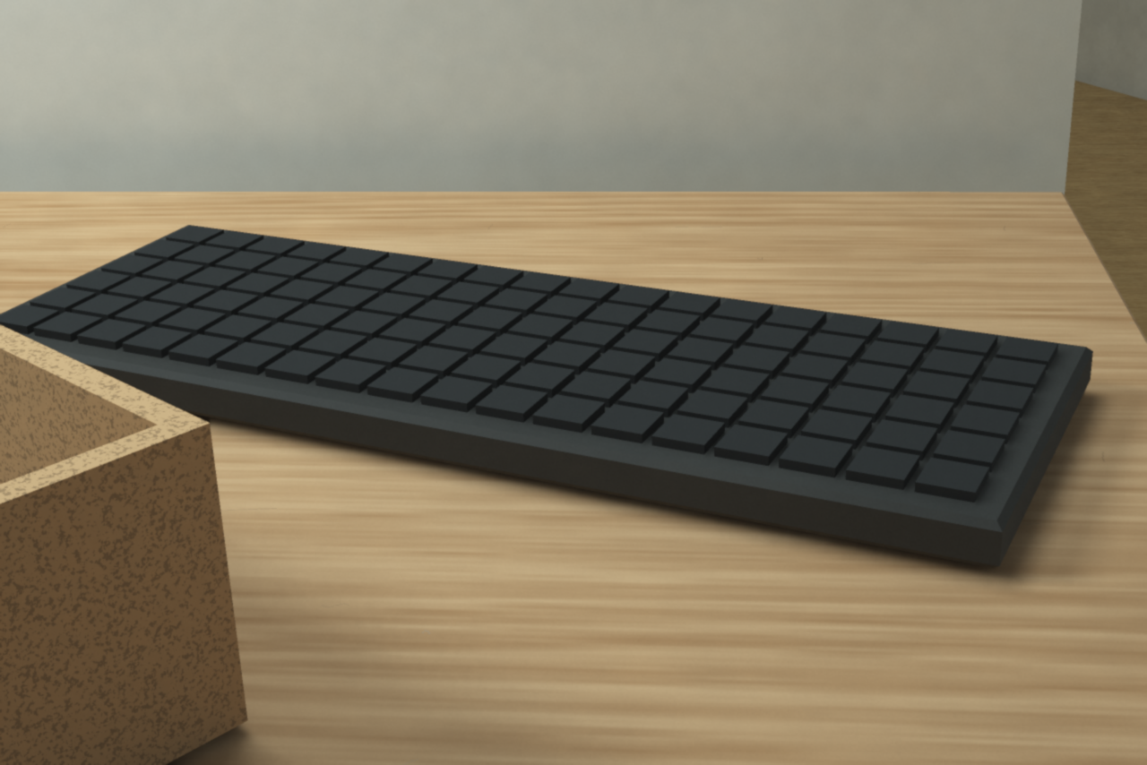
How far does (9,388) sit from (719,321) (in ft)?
0.792

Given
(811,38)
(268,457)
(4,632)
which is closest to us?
(4,632)

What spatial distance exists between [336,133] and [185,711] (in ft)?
1.605

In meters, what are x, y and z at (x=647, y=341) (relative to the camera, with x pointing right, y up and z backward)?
(0.024, 0.013, -0.541)

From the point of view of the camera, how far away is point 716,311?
564 millimetres

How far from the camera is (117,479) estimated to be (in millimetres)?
340

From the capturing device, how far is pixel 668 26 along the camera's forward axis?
781 mm

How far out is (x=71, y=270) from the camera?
68.2 cm

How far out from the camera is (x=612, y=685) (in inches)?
15.61

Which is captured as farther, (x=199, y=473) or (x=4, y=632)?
(x=199, y=473)

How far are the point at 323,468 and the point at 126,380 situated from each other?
0.084 meters

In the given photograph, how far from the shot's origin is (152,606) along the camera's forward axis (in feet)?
1.165

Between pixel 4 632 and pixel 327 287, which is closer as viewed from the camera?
pixel 4 632

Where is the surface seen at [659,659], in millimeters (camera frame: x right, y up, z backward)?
(21, -67, -406)

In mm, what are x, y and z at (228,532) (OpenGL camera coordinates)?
(-97, -42, -472)

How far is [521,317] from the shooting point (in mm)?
569

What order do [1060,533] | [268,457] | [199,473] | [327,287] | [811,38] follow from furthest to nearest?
[811,38] → [327,287] → [268,457] → [1060,533] → [199,473]

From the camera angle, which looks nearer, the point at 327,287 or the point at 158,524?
the point at 158,524

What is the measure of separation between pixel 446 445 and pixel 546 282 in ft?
0.376

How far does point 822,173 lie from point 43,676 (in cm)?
53.9

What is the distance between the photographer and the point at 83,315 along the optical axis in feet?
1.897

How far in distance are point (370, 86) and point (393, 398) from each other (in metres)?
0.332

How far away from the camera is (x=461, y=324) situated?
0.562 meters
